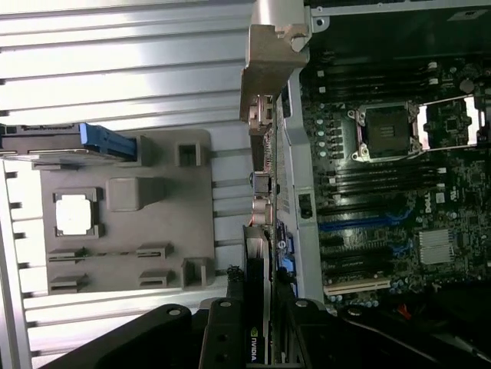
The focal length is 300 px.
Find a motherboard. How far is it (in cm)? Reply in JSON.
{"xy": [401, 161], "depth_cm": 39.9}
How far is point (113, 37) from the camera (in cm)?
39.3
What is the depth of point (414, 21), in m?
0.274
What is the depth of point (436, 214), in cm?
40.5
